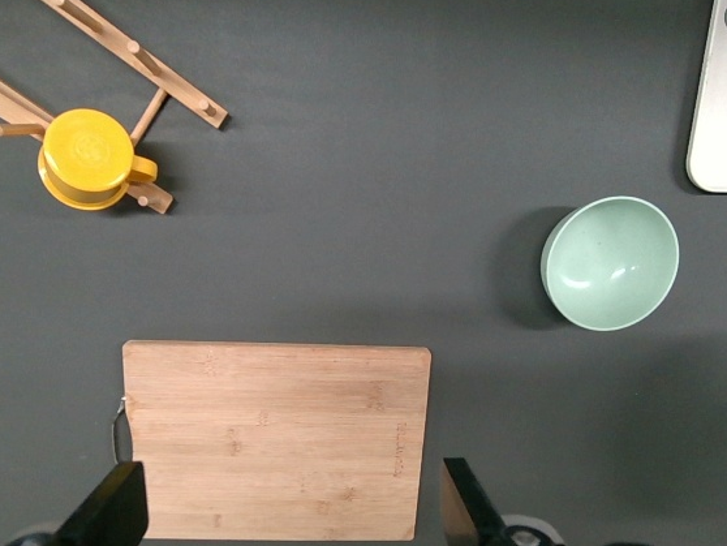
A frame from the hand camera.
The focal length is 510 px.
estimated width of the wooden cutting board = 325 mm
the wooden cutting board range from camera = 567 mm
